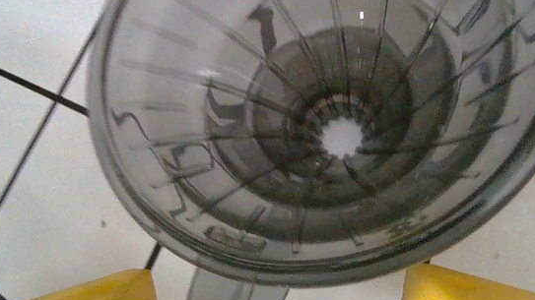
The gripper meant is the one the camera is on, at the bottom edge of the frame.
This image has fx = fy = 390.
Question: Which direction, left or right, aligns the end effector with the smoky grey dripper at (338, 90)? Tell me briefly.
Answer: Looks like right.

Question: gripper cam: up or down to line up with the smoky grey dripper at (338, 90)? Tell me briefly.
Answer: Should be up.

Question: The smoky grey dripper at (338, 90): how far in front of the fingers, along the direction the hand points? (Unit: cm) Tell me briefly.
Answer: 8.1cm from the fingertips.

